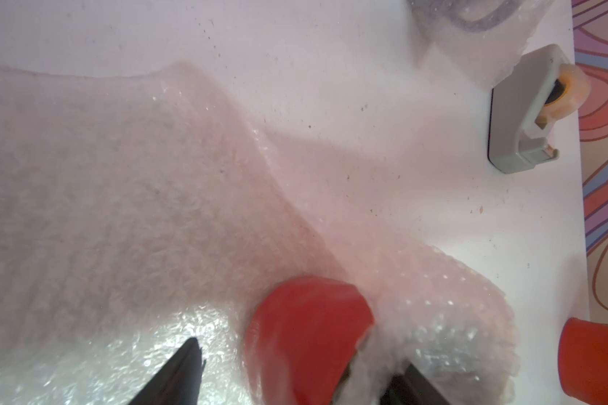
required lateral move for the bubble wrap at pixel [127, 215] = left
